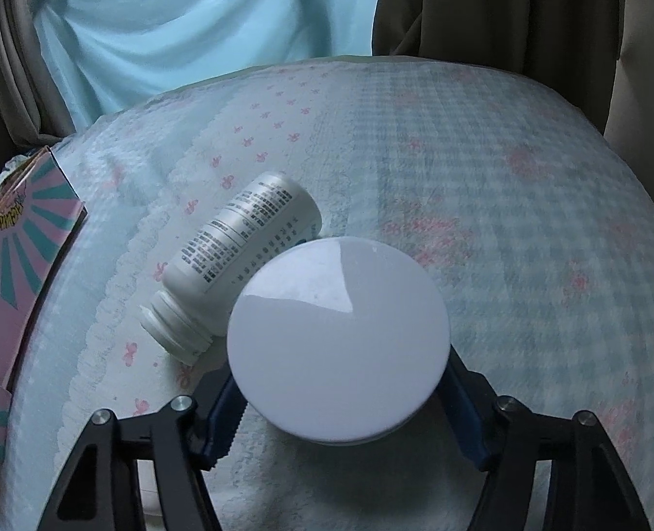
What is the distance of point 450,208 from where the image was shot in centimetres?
16.8

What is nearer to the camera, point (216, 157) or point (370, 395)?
point (370, 395)

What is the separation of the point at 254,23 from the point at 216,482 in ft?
2.754

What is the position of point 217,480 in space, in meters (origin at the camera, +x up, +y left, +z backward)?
(-0.094, 0.050, -0.100)

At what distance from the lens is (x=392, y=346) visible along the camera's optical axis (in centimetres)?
7.5

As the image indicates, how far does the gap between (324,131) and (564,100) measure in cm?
37.7

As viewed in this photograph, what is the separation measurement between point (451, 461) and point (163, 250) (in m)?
0.210

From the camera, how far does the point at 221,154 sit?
0.253 meters

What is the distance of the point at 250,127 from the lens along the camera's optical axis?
278 mm

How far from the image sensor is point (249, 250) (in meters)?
0.130

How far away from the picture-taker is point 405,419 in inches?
2.51

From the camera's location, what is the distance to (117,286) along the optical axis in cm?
17.6

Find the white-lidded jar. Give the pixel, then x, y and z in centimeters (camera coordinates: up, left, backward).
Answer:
(338,338), at (-2.0, -0.3, -7.8)

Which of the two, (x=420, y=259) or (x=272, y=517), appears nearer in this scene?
(x=272, y=517)

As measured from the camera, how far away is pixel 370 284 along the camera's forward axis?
0.086 meters

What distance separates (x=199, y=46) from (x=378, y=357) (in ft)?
2.914

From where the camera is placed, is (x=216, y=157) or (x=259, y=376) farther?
(x=216, y=157)

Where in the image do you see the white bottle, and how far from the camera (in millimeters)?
(240,255), 128 millimeters

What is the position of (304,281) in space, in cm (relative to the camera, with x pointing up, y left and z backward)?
(-0.5, 0.7, -9.1)
